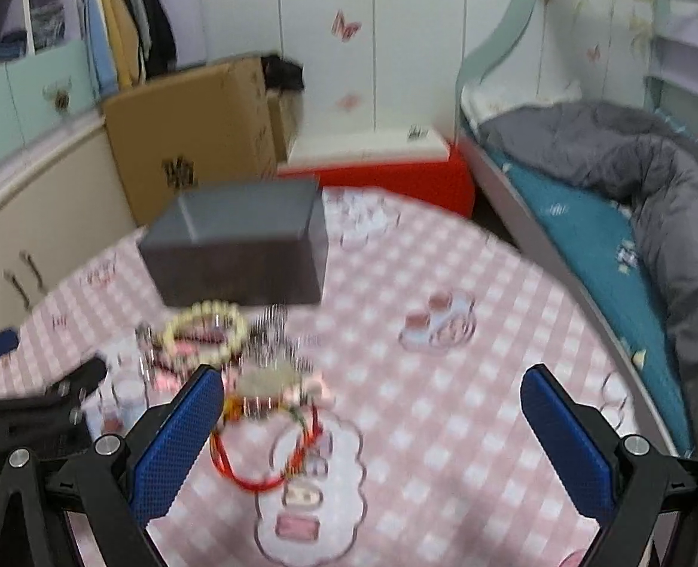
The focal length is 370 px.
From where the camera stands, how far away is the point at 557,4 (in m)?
1.109

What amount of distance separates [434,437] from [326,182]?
4.142 ft

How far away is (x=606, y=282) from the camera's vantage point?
65.9 centimetres

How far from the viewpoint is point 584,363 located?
8.46 inches

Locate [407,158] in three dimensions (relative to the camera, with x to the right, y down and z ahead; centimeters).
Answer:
(21.7, -47.1, 133.3)

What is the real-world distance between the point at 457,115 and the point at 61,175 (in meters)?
1.559

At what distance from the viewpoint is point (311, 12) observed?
122.8 cm

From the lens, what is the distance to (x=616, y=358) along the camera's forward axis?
579 millimetres

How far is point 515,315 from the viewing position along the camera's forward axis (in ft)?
0.849

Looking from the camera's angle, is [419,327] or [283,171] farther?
[283,171]

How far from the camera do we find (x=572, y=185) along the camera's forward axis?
968 millimetres

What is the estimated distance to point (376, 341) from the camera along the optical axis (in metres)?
0.258

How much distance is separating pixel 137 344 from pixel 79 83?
107.3 cm

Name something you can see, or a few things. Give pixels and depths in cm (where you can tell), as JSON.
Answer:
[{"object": "red cord bracelet", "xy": [265, 444]}, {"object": "grey box", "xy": [241, 246], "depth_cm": 25.0}]

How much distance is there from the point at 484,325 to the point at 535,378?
17.0cm

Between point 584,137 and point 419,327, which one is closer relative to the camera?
point 419,327

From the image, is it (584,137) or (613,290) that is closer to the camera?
(613,290)

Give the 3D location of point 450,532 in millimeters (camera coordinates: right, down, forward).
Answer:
(49, 126, 150)
